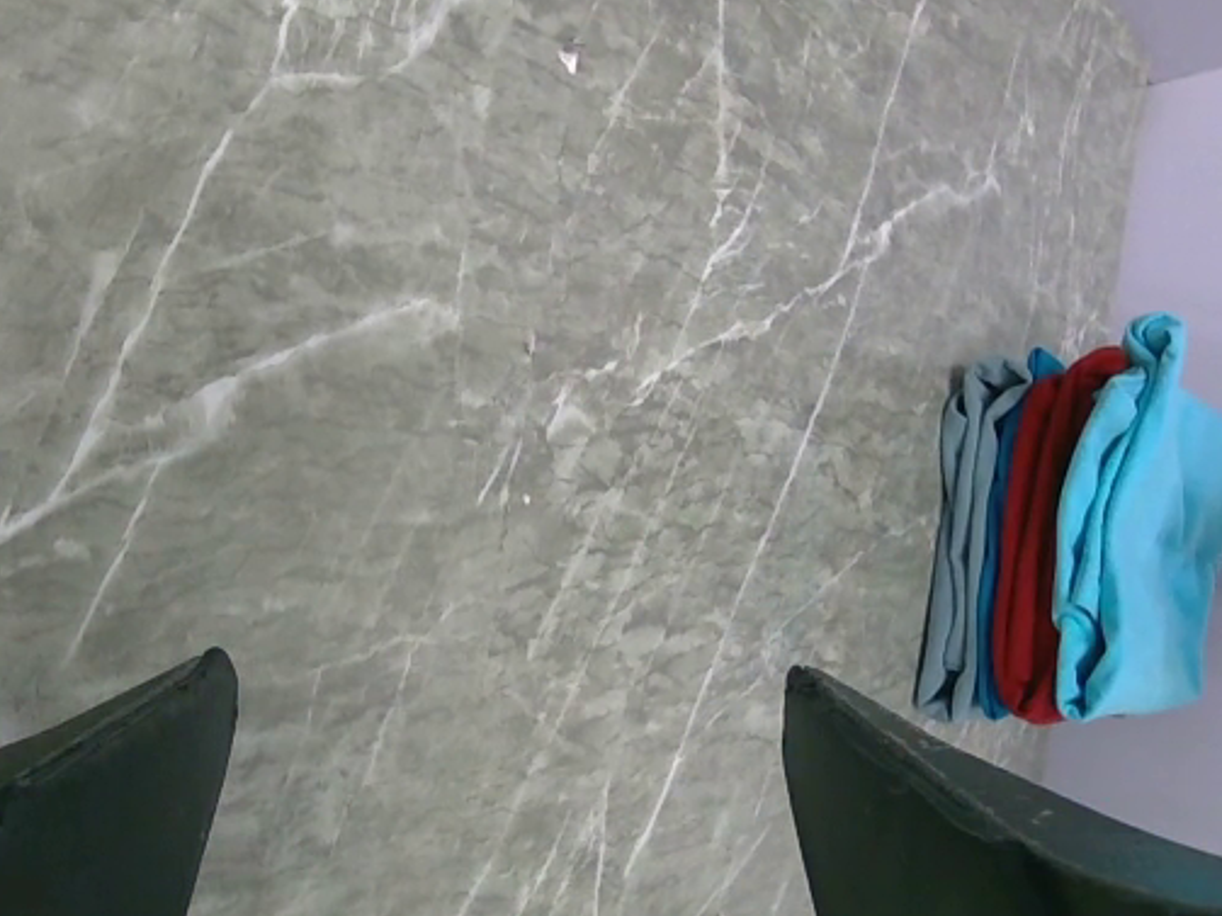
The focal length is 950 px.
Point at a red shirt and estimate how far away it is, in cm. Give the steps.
Pixel: (1058, 406)
Opposite edges: (1013, 711), (1080, 360)
Span in the image = √((1080 − 1013)² + (711 − 360)²) = 357 px
Physical span ≈ 19.9 cm
Depth = focal length × physical span / span in the image = 950 × 19.9 / 357 = 53.0 cm
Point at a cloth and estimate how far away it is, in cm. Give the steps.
Pixel: (1147, 479)
Opposite edges: (1132, 712), (1156, 314)
Span in the image = √((1156 − 1132)² + (712 − 314)²) = 399 px
Physical span ≈ 21.8 cm
Depth = focal length × physical span / span in the image = 950 × 21.8 / 399 = 51.9 cm
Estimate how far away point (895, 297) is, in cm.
51.5
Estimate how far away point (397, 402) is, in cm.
30.8
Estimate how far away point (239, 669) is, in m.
0.281
